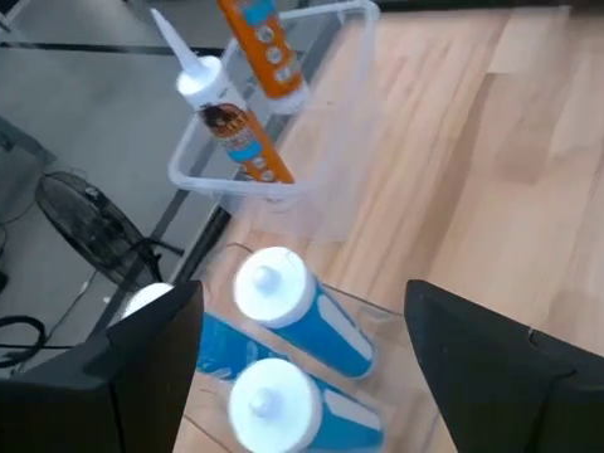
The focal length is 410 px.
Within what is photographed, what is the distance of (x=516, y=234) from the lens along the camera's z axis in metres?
0.43

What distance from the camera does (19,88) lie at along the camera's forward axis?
3158 millimetres

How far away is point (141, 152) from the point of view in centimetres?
218.4

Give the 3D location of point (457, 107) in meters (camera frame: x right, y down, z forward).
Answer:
(0.195, -0.150, 0.530)

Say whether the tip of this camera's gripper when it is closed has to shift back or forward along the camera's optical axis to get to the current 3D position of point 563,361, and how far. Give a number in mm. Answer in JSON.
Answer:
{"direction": "back", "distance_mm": 44}

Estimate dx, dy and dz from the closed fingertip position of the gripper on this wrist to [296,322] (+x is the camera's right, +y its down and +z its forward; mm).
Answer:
(-5, 37, 133)

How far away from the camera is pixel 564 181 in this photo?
17.26 inches

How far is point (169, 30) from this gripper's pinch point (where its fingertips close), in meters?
0.31

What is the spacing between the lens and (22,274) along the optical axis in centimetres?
202.2

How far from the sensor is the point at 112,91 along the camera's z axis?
2612 mm

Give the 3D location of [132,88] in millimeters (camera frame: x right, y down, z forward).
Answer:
(-1091, -887, 2542)

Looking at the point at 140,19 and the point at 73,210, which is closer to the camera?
the point at 73,210

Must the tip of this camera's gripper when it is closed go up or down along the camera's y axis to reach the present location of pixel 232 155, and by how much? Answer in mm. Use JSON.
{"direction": "up", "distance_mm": 99}

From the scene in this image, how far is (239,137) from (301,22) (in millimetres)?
182

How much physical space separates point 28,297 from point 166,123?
3.792 ft

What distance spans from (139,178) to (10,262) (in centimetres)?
87.0

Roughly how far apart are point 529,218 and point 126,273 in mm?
1417

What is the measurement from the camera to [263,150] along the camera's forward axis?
17.90 inches

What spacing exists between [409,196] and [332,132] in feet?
0.51

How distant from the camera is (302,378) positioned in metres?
0.21

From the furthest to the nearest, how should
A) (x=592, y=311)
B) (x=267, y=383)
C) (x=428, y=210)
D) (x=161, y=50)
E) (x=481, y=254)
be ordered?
(x=161, y=50)
(x=428, y=210)
(x=481, y=254)
(x=592, y=311)
(x=267, y=383)

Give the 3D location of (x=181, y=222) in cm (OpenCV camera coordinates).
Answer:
(-54.8, -2.0, 181.5)

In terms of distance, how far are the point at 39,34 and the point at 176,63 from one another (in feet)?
6.82

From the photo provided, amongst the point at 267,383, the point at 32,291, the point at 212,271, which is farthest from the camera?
the point at 32,291

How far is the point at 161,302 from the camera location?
0.09m

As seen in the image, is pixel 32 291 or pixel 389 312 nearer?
pixel 389 312
